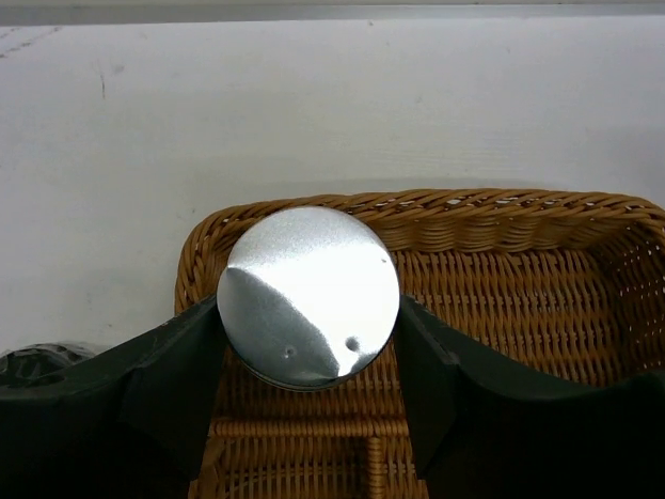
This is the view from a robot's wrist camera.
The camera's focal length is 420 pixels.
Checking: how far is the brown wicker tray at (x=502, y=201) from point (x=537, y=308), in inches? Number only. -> 3.3
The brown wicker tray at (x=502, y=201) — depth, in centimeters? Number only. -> 25.0
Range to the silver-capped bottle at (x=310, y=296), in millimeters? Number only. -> 130
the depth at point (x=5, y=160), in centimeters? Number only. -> 31.7
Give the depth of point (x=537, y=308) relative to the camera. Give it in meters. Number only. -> 0.282
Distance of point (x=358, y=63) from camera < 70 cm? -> Yes
